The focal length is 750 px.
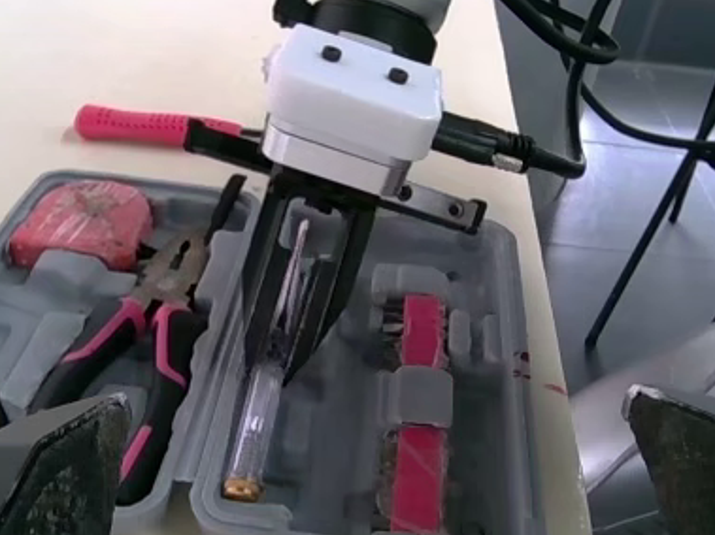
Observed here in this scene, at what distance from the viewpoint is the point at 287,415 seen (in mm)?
275

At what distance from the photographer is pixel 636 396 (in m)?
0.106

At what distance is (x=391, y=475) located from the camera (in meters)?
0.252

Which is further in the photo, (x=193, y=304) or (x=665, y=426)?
(x=193, y=304)

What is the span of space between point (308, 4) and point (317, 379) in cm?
14.0

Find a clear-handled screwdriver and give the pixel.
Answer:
(265, 405)

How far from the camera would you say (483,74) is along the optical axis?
1.781ft

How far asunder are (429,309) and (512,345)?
3.7 cm

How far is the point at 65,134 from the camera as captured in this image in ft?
1.479

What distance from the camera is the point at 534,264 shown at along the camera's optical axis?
0.376 m

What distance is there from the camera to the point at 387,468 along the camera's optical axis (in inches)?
10.06

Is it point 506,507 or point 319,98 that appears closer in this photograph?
point 319,98

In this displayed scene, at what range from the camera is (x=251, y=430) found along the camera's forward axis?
26.2 centimetres

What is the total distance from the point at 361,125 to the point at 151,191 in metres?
0.195

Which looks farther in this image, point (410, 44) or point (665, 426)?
point (410, 44)

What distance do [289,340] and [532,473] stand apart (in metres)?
0.102

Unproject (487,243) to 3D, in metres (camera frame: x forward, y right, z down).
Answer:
(0.360, 0.061, -0.010)

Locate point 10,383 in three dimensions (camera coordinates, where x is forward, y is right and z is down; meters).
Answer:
(0.275, -0.133, 0.044)
